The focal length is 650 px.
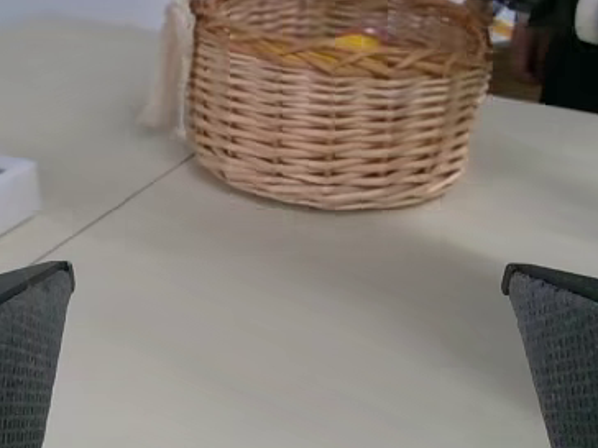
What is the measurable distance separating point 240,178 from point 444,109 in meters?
0.131

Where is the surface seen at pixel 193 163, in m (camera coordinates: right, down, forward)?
(-0.078, -0.045, 0.472)

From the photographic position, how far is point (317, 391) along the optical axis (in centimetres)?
27.6

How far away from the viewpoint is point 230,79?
39.2 cm

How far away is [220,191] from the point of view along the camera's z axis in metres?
0.434

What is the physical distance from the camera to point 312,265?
0.362 meters

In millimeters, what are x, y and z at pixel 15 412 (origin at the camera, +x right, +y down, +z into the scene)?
(-34, 23, 74)

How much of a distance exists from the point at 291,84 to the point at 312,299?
129 millimetres

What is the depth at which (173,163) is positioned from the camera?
0.470 meters

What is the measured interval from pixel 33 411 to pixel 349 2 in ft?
1.602

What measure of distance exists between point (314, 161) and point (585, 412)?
0.320m

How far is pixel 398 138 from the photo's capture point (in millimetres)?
397

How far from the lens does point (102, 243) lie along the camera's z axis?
36.4 cm

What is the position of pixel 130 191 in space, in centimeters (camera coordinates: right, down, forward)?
(-11.3, -2.2, 42.6)

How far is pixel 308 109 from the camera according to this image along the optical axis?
0.384m

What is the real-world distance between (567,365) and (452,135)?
34.5cm

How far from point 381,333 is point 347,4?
30.6 cm

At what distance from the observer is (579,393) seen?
8.7 cm
